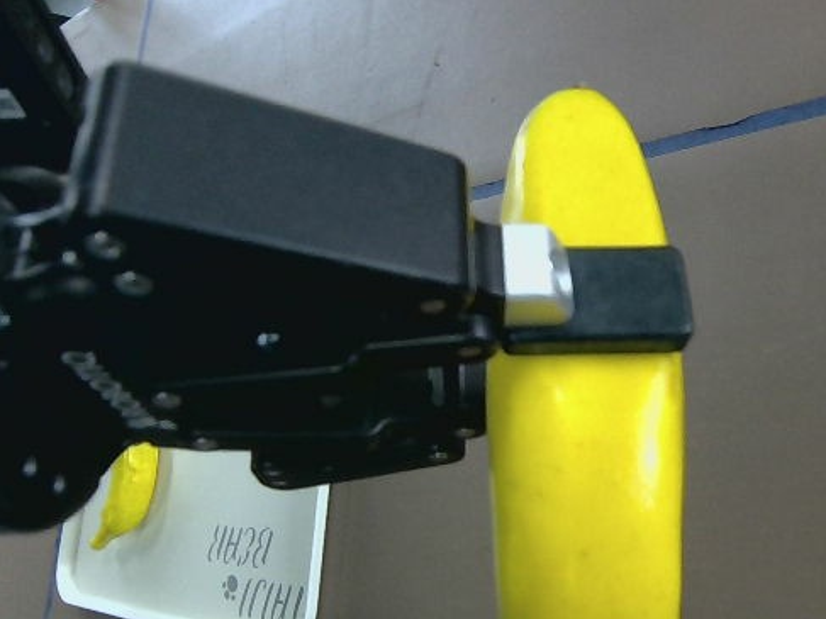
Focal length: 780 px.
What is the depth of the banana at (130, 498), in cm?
63.5
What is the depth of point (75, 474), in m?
0.17
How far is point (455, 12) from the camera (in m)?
0.57
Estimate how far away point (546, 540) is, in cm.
14.0
